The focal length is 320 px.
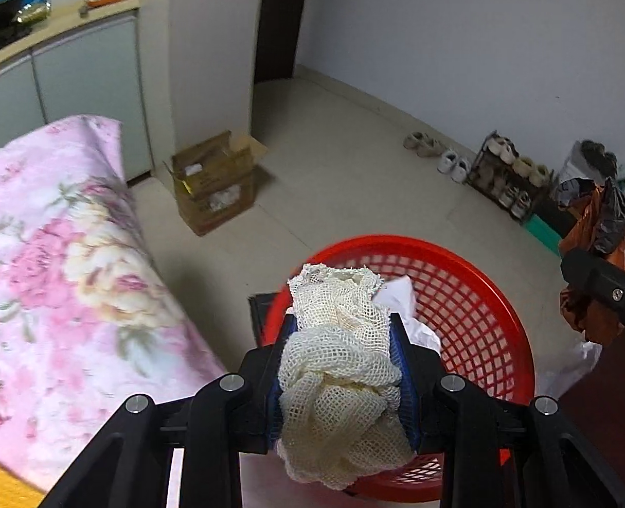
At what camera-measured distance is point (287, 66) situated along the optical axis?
207.7cm

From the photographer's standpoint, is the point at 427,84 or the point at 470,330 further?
the point at 427,84

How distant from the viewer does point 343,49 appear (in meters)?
1.81

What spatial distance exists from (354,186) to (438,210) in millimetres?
399

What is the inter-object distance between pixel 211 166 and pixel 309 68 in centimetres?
161.1

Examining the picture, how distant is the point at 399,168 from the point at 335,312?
1.54 metres

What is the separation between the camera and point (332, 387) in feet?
0.27

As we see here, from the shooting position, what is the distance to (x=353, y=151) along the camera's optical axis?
1.55 meters

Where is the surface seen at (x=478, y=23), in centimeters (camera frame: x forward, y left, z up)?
(115.3, -83.2, 120.2)

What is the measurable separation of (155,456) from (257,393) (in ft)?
0.10

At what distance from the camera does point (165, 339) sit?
171 millimetres

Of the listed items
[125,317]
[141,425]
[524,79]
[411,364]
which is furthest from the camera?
[524,79]

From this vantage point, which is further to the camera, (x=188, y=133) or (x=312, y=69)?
(x=312, y=69)

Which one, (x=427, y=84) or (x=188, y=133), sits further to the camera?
(x=427, y=84)

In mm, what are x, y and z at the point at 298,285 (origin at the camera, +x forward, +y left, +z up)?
(122, 5, -12)

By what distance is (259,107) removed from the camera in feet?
5.70

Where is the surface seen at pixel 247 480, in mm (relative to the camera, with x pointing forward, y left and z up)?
(123, 34, -110)

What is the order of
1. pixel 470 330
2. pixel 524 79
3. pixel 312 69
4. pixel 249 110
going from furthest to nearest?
pixel 312 69 → pixel 524 79 → pixel 249 110 → pixel 470 330

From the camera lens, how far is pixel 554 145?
1237 mm

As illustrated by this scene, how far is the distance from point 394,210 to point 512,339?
113.1 centimetres

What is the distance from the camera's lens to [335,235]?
3.835 ft

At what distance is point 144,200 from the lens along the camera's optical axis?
1149 millimetres

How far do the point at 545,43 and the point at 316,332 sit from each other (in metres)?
1.76
